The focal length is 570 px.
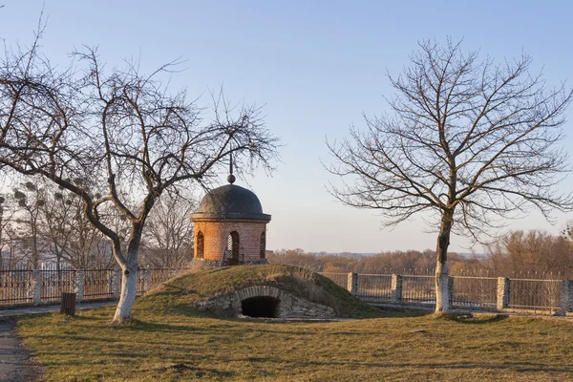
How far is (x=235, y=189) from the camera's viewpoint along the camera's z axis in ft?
79.3

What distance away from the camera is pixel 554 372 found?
30.3 ft

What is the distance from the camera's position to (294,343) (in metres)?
12.1

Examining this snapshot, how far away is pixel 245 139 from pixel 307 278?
7.32 meters

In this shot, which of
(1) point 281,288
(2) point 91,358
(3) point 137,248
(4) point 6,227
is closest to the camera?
(2) point 91,358

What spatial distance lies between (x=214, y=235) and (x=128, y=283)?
32.8 ft

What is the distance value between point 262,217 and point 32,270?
9177 millimetres

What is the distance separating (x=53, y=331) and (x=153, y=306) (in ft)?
14.8

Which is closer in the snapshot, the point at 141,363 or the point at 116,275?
the point at 141,363

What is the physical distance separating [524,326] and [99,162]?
1115 cm

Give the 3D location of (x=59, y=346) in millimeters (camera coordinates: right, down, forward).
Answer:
(-4519, 3092, 11289)

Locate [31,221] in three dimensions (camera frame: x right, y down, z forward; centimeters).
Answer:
(-1492, 176, 3309)

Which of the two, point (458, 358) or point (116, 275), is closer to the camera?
point (458, 358)

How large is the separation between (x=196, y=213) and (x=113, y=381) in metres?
16.2

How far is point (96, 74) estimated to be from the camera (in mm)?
13117

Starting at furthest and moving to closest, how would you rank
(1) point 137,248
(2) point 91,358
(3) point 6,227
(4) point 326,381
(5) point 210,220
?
(3) point 6,227 → (5) point 210,220 → (1) point 137,248 → (2) point 91,358 → (4) point 326,381

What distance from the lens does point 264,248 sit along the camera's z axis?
24625 millimetres

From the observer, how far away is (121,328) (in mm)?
13328

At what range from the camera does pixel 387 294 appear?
24.4 meters

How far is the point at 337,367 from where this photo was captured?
9641 mm

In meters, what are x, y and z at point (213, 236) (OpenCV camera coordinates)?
(-3.06, 1.90, 23.77)

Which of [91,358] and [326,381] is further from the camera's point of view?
[91,358]

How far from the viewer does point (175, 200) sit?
49.3 feet
